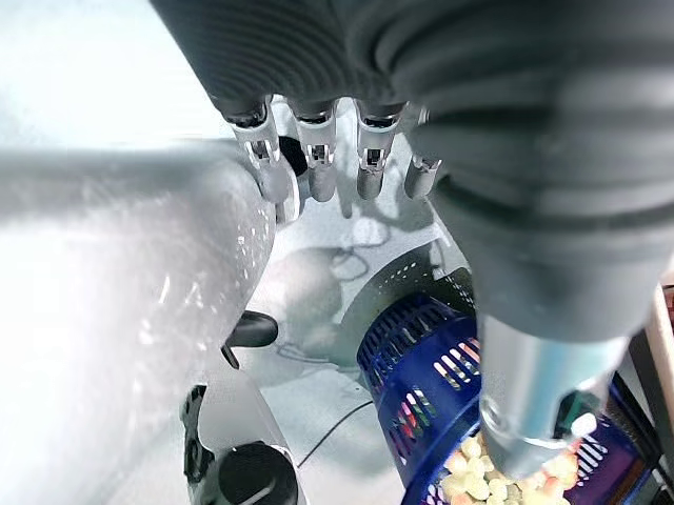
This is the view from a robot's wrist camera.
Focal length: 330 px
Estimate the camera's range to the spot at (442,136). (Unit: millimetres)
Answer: Somewhere near 51mm.
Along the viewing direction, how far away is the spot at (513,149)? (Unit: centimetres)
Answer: 4.2cm from the camera.
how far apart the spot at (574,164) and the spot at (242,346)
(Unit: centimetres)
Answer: Straight line: 61.2cm.
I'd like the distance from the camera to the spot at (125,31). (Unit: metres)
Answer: It's roughly 0.453m from the lens.
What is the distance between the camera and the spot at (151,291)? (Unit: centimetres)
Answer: About 9.0cm from the camera.
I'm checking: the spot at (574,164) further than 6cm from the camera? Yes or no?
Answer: No
